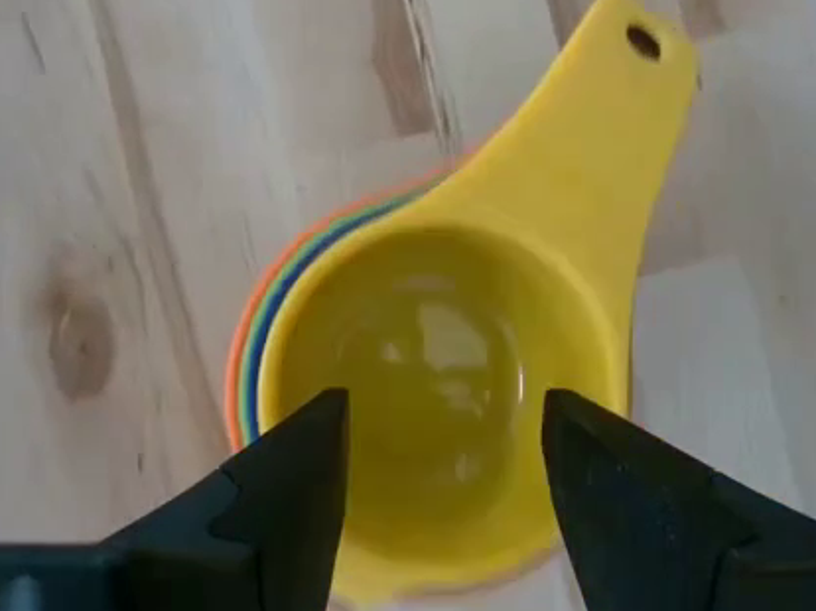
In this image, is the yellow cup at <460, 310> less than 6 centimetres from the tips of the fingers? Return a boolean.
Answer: True
